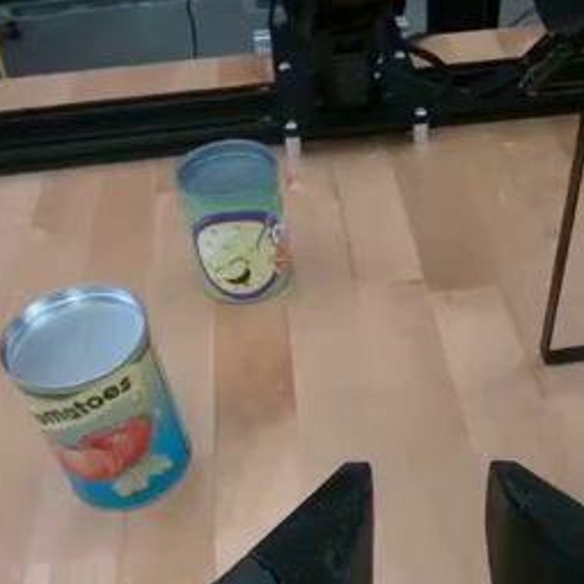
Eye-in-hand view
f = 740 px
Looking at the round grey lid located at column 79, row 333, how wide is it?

65 millimetres

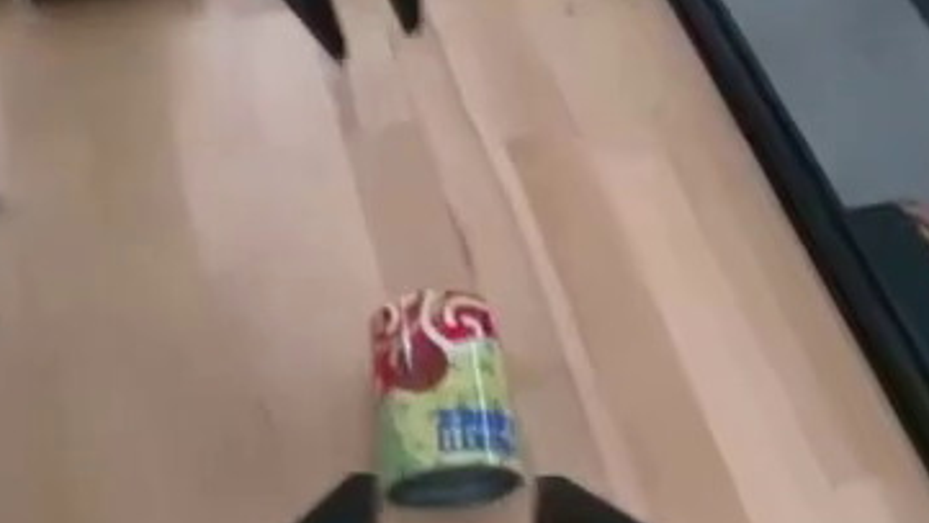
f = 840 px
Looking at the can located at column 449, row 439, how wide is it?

57 millimetres

